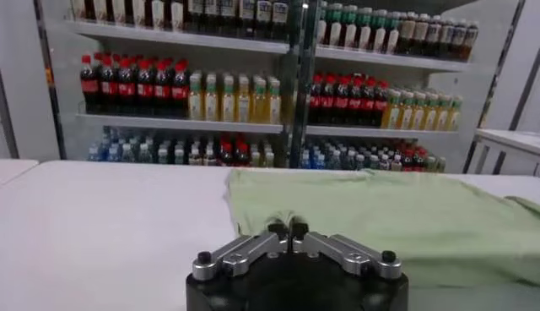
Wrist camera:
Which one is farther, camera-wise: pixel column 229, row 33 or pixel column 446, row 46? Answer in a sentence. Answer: Of pixel column 229, row 33 and pixel column 446, row 46, the one sitting further away is pixel column 446, row 46.
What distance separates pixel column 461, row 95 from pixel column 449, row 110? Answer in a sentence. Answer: Pixel column 461, row 95 and pixel column 449, row 110 are 0.13 m apart.
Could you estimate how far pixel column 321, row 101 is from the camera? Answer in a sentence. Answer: Pixel column 321, row 101 appears at a camera distance of 1.34 m.
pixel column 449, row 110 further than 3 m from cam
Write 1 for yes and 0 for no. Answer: 0
